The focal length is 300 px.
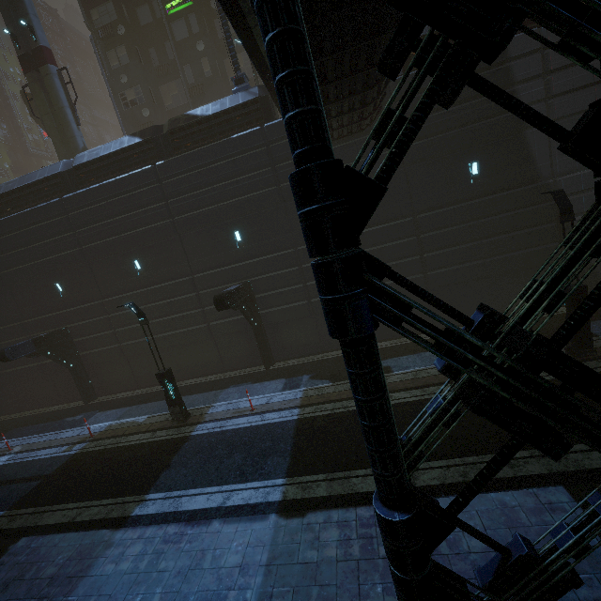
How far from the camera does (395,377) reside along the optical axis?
1218cm

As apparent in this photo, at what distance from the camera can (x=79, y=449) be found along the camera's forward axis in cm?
1331

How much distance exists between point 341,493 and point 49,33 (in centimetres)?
9187

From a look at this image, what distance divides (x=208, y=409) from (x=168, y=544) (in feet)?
21.2

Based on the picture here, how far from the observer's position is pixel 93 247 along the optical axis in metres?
17.0

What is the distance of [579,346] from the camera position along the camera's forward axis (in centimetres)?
1010

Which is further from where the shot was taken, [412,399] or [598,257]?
[412,399]

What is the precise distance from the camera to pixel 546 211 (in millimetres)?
13508

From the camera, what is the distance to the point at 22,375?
19.8m

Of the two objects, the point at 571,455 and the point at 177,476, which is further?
the point at 177,476

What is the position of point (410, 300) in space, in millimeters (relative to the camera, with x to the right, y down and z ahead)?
(869, 4, 2367)

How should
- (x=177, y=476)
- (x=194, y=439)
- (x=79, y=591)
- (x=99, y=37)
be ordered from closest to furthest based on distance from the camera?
(x=79, y=591), (x=177, y=476), (x=194, y=439), (x=99, y=37)

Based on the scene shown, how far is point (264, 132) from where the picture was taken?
579 inches

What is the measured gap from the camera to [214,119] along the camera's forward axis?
15.1 m

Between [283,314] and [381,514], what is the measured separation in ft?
45.2

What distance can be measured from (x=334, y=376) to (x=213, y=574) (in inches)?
330

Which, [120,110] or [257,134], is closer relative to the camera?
[257,134]

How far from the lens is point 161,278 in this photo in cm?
1708

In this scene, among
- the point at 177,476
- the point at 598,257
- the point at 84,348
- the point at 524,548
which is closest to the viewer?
the point at 598,257

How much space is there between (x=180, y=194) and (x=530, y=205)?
55.6 feet

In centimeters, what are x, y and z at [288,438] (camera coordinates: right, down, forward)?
(-40, 466, 1018)

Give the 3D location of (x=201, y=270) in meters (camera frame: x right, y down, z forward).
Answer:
(-5.56, -1.66, 16.86)

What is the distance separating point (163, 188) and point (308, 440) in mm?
14067
